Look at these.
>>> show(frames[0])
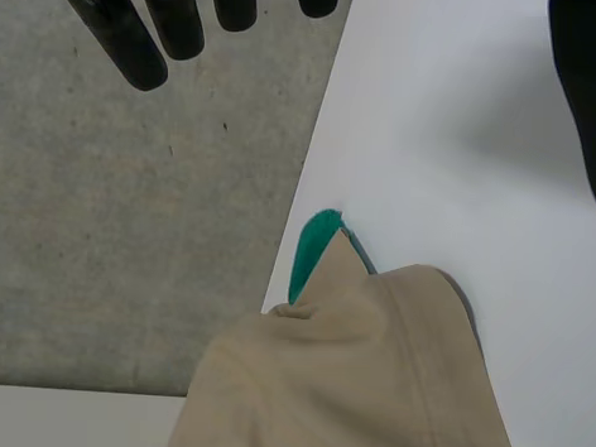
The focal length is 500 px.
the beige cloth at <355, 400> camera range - 23.4 centimeters
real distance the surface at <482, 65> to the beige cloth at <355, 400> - 19.0 centimeters
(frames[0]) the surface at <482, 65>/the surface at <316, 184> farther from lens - The surface at <316, 184>
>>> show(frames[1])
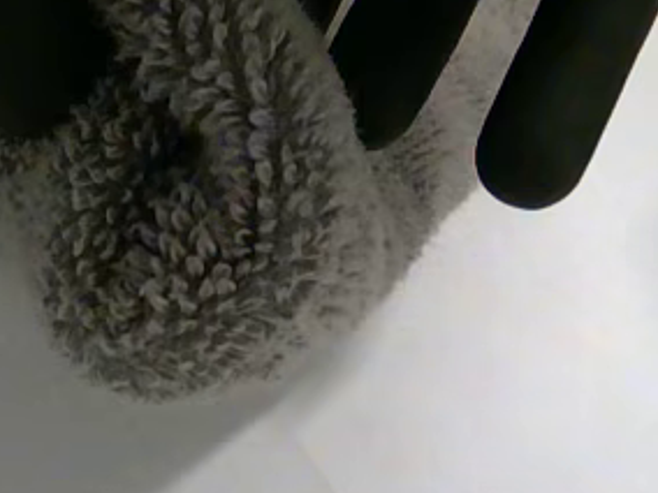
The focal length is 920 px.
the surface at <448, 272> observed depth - 21.7 centimeters
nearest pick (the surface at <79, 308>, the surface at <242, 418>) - The surface at <79, 308>
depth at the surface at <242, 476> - 15.2 centimeters
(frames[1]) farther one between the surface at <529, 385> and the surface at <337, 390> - The surface at <529, 385>
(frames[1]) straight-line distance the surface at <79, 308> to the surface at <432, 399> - 9.9 centimeters
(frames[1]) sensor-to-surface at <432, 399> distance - 19.1 centimeters
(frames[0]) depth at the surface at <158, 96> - 53.3 centimeters
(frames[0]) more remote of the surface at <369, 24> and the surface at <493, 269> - The surface at <369, 24>
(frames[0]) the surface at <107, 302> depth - 61.4 centimeters
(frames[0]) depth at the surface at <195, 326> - 65.2 centimeters
